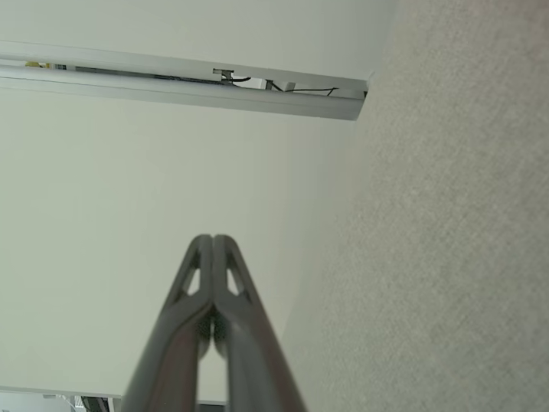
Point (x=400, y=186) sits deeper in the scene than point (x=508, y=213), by 9 cm.
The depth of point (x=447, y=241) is 21 cm.
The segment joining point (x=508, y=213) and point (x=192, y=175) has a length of 62 cm.
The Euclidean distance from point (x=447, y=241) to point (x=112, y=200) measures 68 cm.
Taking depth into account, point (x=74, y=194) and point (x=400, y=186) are 68 cm apart.
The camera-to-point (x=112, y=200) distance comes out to 74 cm.
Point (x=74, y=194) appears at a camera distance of 73 cm.
